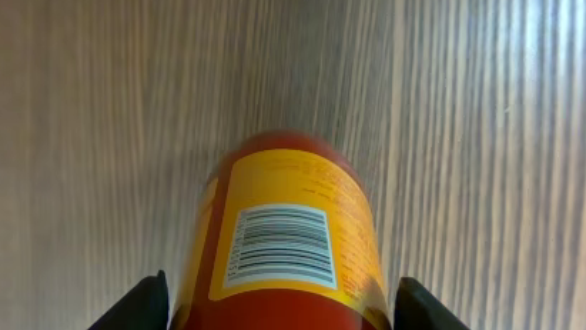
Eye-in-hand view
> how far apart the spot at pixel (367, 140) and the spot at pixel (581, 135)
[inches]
about 4.6 inches
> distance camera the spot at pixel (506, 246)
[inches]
about 9.8 inches
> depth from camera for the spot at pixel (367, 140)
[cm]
about 23.6 centimeters
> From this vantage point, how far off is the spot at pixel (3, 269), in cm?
about 22.7 centimeters
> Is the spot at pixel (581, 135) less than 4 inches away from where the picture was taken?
nope
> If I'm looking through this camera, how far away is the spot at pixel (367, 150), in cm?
about 23.6 centimeters
